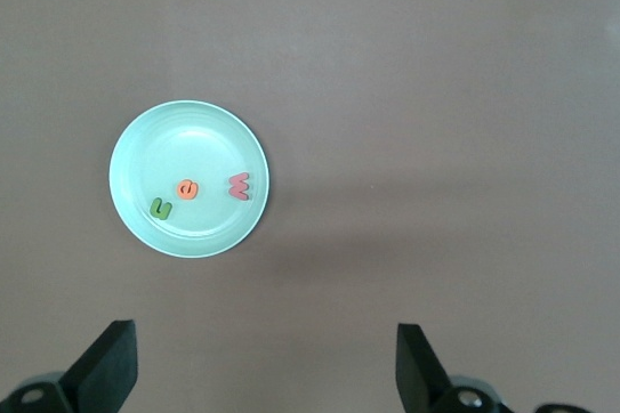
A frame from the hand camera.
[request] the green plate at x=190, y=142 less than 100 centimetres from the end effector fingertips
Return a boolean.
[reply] true
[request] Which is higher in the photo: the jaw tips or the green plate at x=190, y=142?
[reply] the green plate at x=190, y=142
